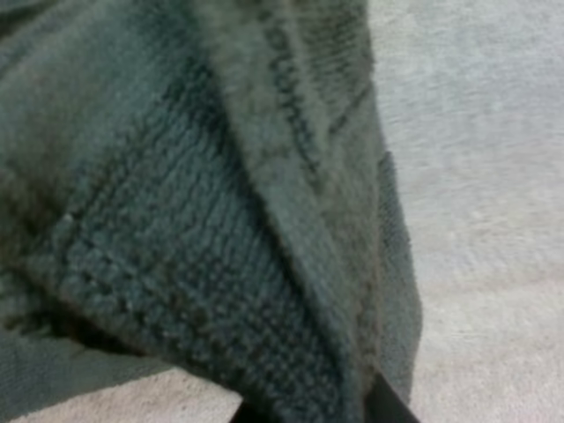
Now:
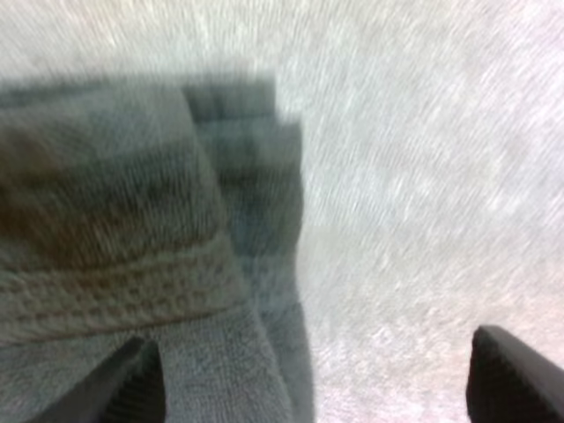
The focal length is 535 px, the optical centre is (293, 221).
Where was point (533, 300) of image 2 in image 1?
[463, 153]
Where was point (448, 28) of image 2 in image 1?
out of view
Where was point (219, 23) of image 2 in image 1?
out of view
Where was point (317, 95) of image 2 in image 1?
out of view
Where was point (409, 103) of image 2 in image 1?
out of view
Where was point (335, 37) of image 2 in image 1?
out of view
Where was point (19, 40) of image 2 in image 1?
out of view
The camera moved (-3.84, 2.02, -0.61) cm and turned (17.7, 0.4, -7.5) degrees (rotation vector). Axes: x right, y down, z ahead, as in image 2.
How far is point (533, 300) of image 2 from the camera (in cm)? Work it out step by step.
Same point in image 1: (463, 153)
Lens distortion: small
Corrected for the turn = (463, 153) rotated by (-17.7, -0.4, 7.5) degrees = (458, 342)
Parallax in x = 458 - 533 = -75 px
Pixels from centre = 458 - 293 = 165 px
Depth = (focal length × move right - pixels from centre × move ahead) / parallax = (535 × (-3.84) - 165 × (-0.61)) / (-75) = (-2054.4 - (-100.65)) / (-75) = -1953.75 / (-75) = 26.1 cm
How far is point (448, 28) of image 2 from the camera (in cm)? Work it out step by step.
Same point in image 1: out of view, so can't triangulate
Depth ≈ 22.8 cm
